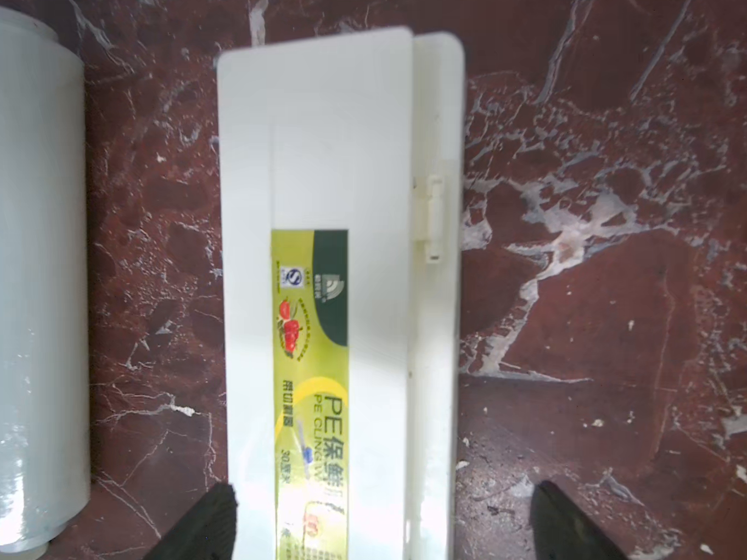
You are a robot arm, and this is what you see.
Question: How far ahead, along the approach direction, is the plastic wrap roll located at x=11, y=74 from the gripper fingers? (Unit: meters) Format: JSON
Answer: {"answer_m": 0.185}

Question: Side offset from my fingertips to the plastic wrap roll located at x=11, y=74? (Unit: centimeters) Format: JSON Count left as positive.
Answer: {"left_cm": 22.2}

